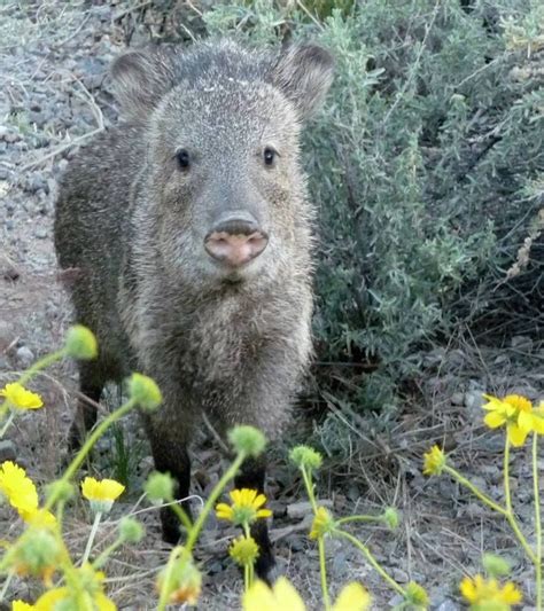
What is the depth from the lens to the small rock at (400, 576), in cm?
394.7
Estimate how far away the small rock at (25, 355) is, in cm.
502.3
